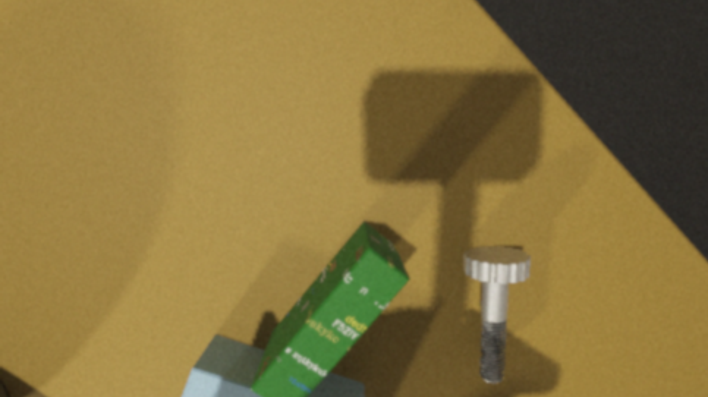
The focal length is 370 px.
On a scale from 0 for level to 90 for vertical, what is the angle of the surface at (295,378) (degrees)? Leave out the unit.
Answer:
0
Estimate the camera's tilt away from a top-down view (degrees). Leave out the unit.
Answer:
9
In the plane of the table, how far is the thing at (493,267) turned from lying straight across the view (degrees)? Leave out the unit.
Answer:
87
